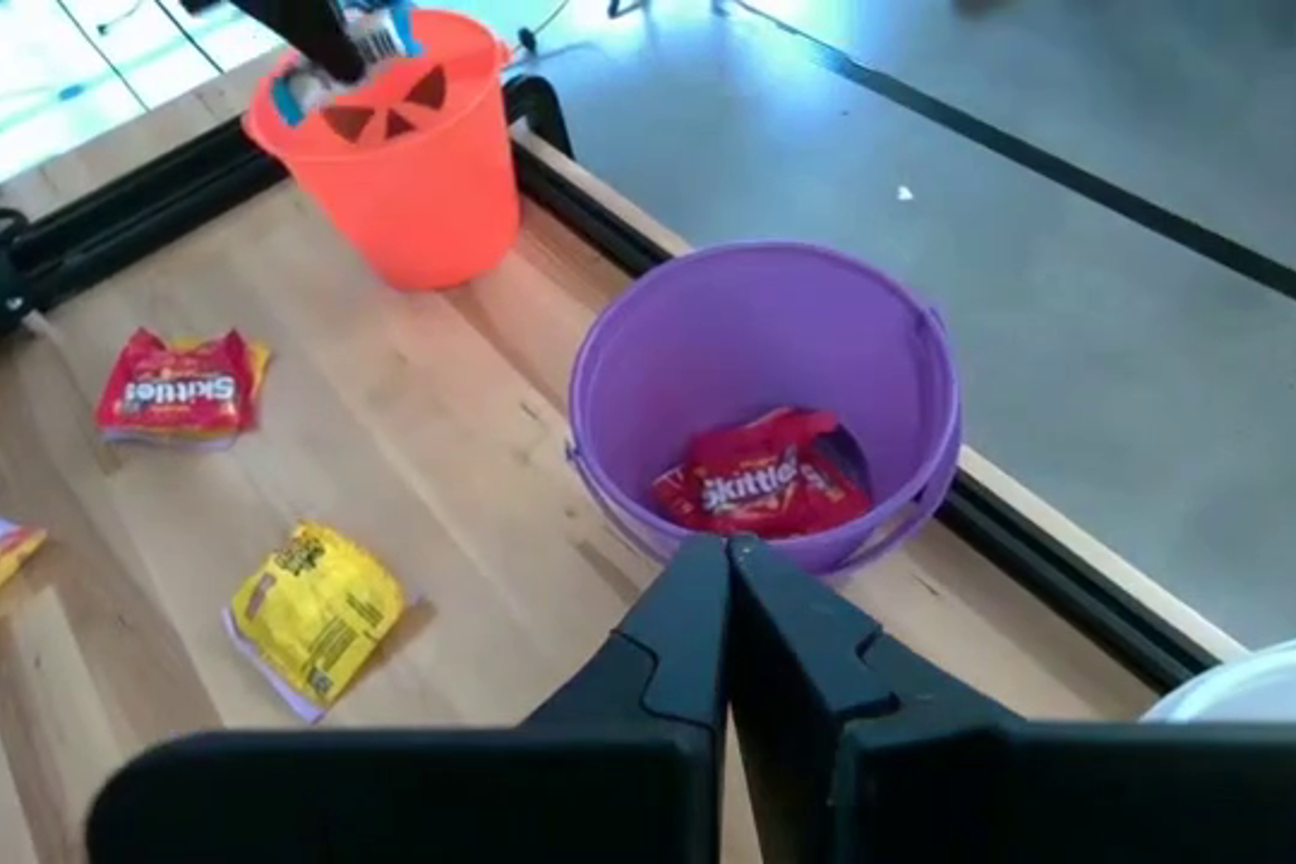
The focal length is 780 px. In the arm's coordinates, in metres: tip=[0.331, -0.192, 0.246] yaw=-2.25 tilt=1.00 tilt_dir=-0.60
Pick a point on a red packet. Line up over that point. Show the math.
Red packet: at (764, 481)
Where the gripper would land: (764, 847)
Gap right in the picture ≈ 0.012 m
Gap up in the picture ≈ 0.150 m
Picture right, in the arm's axes = (cos(yaw), sin(yaw)) = (cos(-2.25), sin(-2.25)) = (-0.628, -0.778)
Picture up, in the arm's axes = (-sin(yaw), cos(yaw)) = (0.778, -0.628)
Move = gap right · picture right + gap up · picture up = 0.012 · (-0.628, -0.778) + 0.150 · (0.778, -0.628) = (0.109, -0.104) m
Target = tip + move = (0.331, -0.192) + (0.109, -0.104) = (0.440, -0.296) m
Distance to move = √(0.109² + (-0.104)²) = 0.151 m
Lined up to begin with (within 0.02 m)? 0.151 ≥ 0.02, so no
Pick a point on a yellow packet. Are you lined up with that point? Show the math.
Yellow packet: at (310, 615)
Where the gripper would land: (764, 847)
Gap right in the picture ≈ -0.206 m
Gap up in the picture ≈ 0.098 m
Picture right, in the arm's axes = (cos(yaw), sin(yaw)) = (cos(-2.25), sin(-2.25)) = (-0.628, -0.778)
Picture up, in the arm's axes = (-sin(yaw), cos(yaw)) = (0.778, -0.628)
Move = gap right · picture right + gap up · picture up = -0.206 · (-0.628, -0.778) + 0.098 · (0.778, -0.628) = (0.206, 0.099) m
Target = tip + move = (0.331, -0.192) + (0.206, 0.099) = (0.537, -0.093) m
Distance to move = √(0.206² + 0.099²) = 0.229 m
Lined up (within 0.02 m)? 0.229 ≥ 0.02, so no
